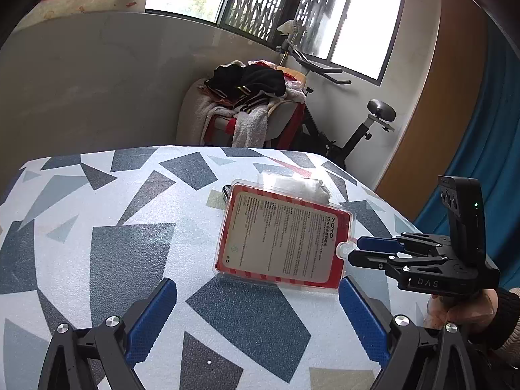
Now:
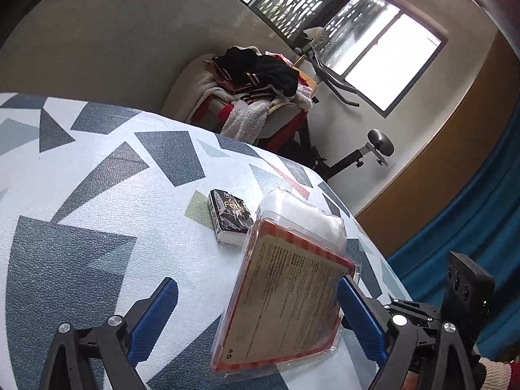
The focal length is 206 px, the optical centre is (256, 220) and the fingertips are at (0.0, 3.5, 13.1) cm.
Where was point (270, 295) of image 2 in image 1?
[251, 226]
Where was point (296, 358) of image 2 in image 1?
[290, 282]
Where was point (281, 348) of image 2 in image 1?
[270, 267]
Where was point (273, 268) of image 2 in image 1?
[249, 210]
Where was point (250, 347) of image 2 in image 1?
[242, 258]
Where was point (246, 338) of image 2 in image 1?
[238, 251]
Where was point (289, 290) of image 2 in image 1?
[266, 224]
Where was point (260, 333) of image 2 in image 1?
[248, 251]
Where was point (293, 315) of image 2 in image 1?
[275, 243]
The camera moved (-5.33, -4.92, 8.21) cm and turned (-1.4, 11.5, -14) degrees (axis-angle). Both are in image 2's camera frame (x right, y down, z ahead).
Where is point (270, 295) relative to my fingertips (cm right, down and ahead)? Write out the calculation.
In image 1: (251, 226)
Lens distortion: small
With the camera's turn undone = (251, 226) rotated by (1.4, -11.5, 14) degrees = (209, 215)
Shift in y = 215 − 295 = -80 px
Pixels from centre = 215 − 220 = -5 px
Depth = (focal length × move down − pixels from centre × move ahead) ÷ shift = (206 × (-4.92) − (-5) × 8.21) ÷ (-80) = (-1013.52 − (-41.05)) ÷ (-80) = -972.47 ÷ (-80) = 12.2 cm
Right of the camera ≈ 0.9 cm
Down from the camera ≈ 4.7 cm
Offset = (right, down, depth) − fingertips = (0.9, 4.7, 12.2) − (0.0, 3.5, 13.1) = (0.9, 1.2, -0.9) cm
Between the fingers? yes
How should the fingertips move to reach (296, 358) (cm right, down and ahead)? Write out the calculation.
In image 1: (290, 282)
Lens distortion: too large to triangulate
Depth ≈ 14.3 cm
Right of the camera ≈ 3.4 cm
Down from the camera ≈ 11.6 cm
Offset = (right, down, depth) − fingertips = (3.4, 11.6, 14.3) − (0.0, 3.5, 13.1) = (3.4, 8.1, 1.2) cm
Between the fingers? no
